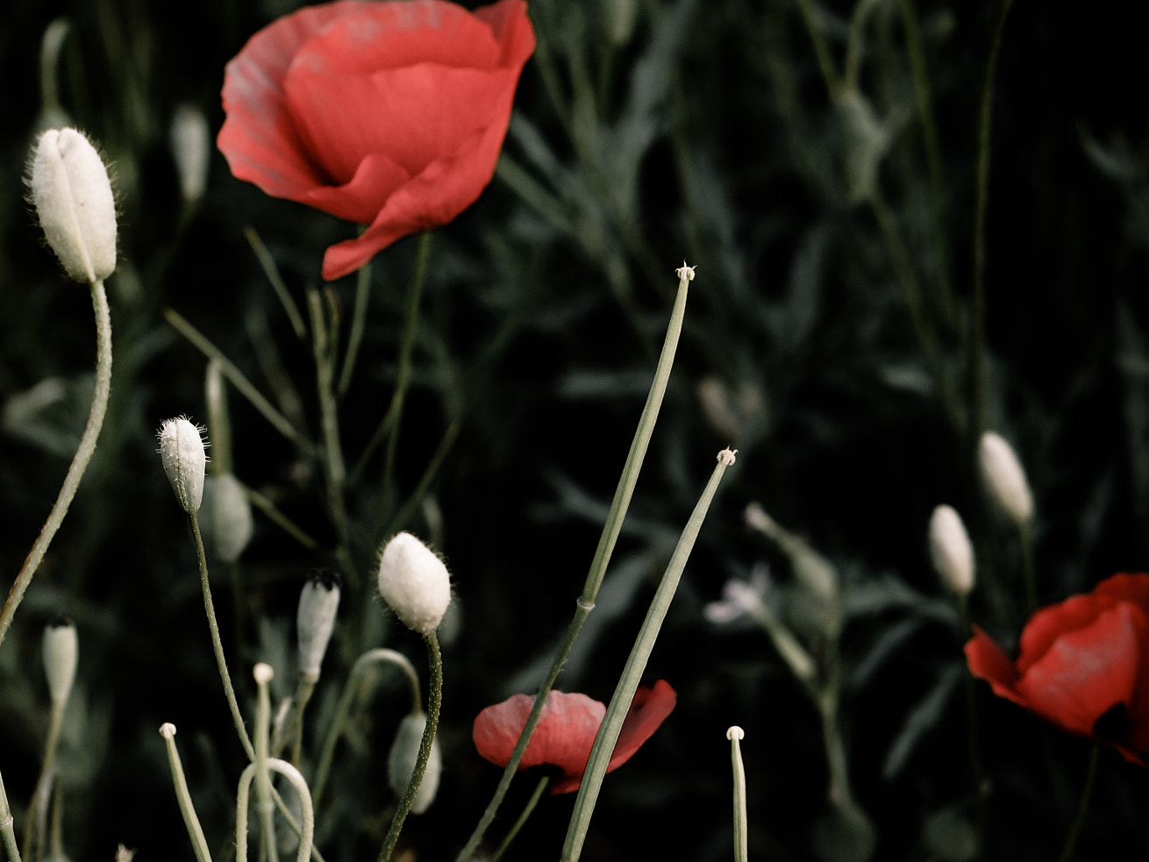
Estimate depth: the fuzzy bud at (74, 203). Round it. 0.24 meters
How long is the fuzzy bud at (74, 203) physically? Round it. 0.02 meters
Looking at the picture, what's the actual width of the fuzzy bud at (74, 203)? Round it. 0.01 meters
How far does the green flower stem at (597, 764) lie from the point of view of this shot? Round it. 0.23 meters
